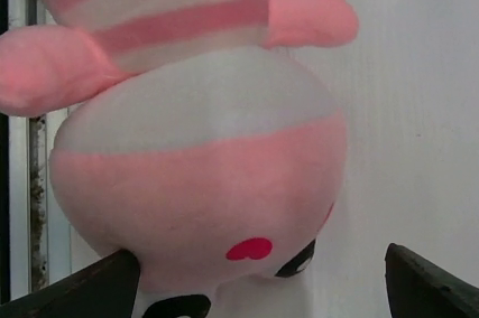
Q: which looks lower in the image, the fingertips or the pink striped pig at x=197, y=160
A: the fingertips
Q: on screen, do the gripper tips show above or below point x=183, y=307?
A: above
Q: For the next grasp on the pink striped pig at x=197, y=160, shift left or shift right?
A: left
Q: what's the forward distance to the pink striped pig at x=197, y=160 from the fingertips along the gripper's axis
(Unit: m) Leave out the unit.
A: 0.012
